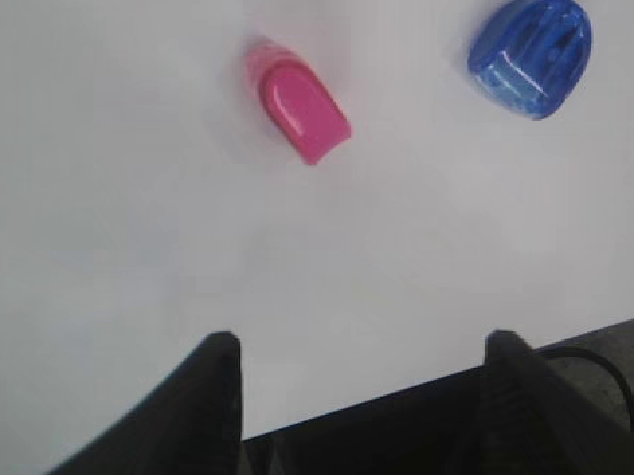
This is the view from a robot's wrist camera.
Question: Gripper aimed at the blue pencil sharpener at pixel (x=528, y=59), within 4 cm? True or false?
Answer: false

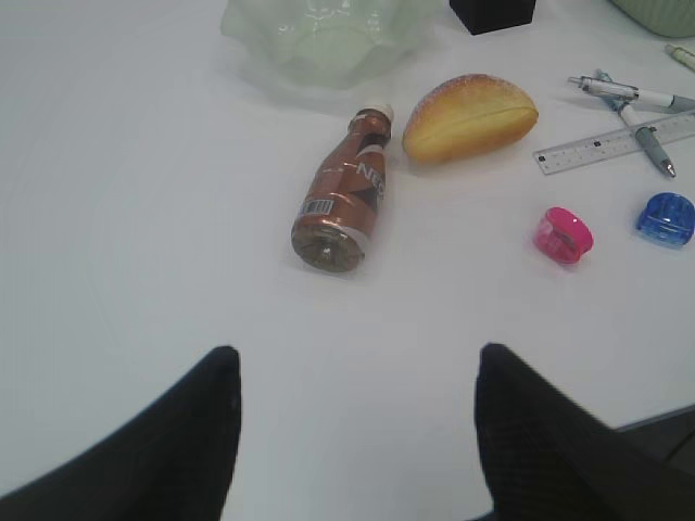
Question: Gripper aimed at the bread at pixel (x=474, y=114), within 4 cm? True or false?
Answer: false

